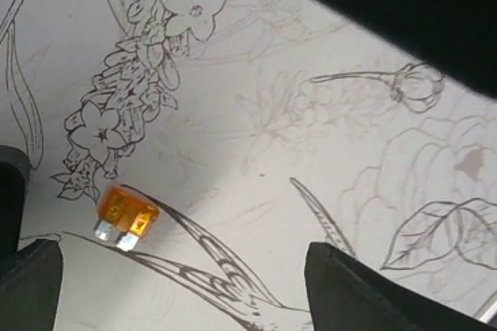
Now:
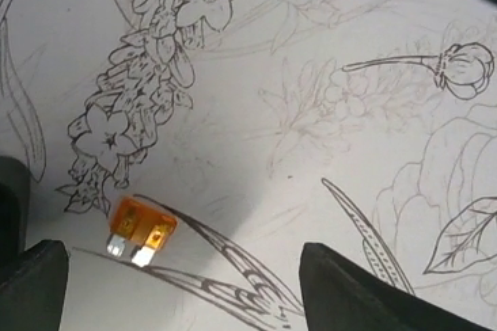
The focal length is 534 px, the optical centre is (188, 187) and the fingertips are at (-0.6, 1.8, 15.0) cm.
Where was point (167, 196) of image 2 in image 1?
[151, 187]
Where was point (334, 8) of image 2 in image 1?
[304, 27]
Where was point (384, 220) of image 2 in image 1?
[346, 218]
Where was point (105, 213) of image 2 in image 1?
[94, 200]
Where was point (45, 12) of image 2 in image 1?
[49, 18]
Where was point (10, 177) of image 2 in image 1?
[16, 160]
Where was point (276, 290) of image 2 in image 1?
[247, 279]
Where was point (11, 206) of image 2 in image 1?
[16, 187]
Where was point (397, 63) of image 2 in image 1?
[358, 77]
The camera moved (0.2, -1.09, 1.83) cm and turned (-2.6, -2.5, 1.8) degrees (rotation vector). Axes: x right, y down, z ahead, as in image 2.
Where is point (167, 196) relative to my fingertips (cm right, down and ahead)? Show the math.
Same point in image 1: (151, 187)
Lens distortion: small
Corrected for the turn = (151, 187) rotated by (2.6, 2.5, -1.8) degrees = (174, 164)
Shift in y = 164 − 196 = -32 px
Pixels from centre = 164 − 187 = -23 px
Depth = (focal length × move down − pixels from centre × move ahead) ÷ shift = (534 × (-1.09) − (-23) × 1.83) ÷ (-32) = (-582.06 − (-42.09)) ÷ (-32) = -539.97 ÷ (-32) = 16.9 cm
Right of the camera = (x − centre x) × depth ÷ focal length = (167 − 188) × 16.9 ÷ 534 = -0.7 cm
Down from the camera = (y − centre y) × depth ÷ focal length = (196 − 187) × 16.9 ÷ 534 = 0.3 cm
Offset = (right, down, depth) − fingertips = (-0.7, 0.3, 16.9) − (-0.6, 1.8, 15.0) = (-0.1, -1.5, 1.9) cm
Between the fingers? no
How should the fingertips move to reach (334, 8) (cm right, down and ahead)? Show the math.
Same point in image 1: (304, 27)
Lens distortion: small
Corrected for the turn = (304, 27) rotated by (2.6, 2.5, -1.8) degrees = (325, -6)
Shift in y = -6 − 8 = -14 px
Pixels from centre = -6 − 187 = -193 px
Depth = (focal length × move down − pixels from centre × move ahead) ÷ shift = (534 × (-1.09) − (-193) × 1.83) ÷ (-14) = (-582.06 − (-353.19)) ÷ (-14) = -228.87 ÷ (-14) = 16.3 cm
Right of the camera = (x − centre x) × depth ÷ focal length = (334 − 188) × 16.3 ÷ 534 = 4.5 cm
Down from the camera = (y − centre y) × depth ÷ focal length = (8 − 187) × 16.3 ÷ 534 = -5.5 cm
Offset = (right, down, depth) − fingertips = (4.5, -5.5, 16.3) − (-0.6, 1.8, 15.0) = (5.1, -7.3, 1.3) cm
Between the fingers? no
